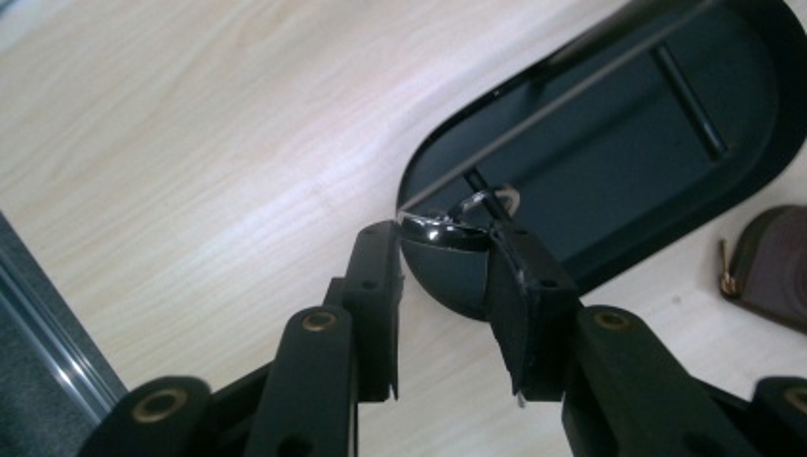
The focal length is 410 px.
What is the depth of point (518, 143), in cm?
30.0
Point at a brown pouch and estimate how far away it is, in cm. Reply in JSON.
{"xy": [764, 280], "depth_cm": 28.2}
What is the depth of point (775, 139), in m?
0.289
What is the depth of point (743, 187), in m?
0.293
